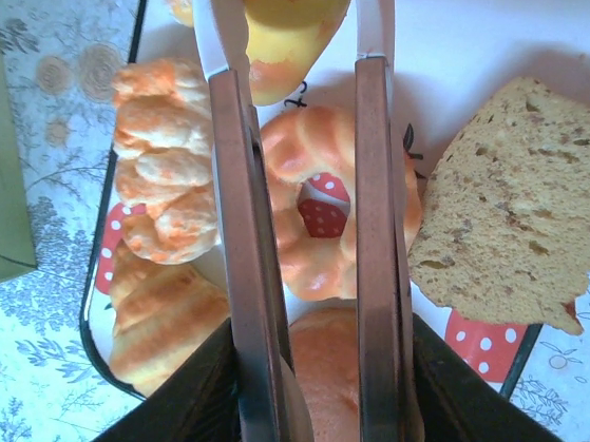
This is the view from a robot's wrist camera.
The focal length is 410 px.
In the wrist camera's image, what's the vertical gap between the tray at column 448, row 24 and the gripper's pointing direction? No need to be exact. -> Move 6 centimetres up.
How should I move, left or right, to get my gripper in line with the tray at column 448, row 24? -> Hmm, right.
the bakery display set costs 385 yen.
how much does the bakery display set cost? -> the bakery display set costs 385 yen.
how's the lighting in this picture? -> it's bright enough to see everything clearly, with some soft shadows around the food.
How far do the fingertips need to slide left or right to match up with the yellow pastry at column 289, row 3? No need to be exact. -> Approximately 1 centimetre left.
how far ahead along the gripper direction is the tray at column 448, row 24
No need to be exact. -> That'd be 16 centimetres.
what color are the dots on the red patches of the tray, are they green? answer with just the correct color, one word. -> white
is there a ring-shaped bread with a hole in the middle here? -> yes, there's a ring-shaped bread near the middle of the photo.
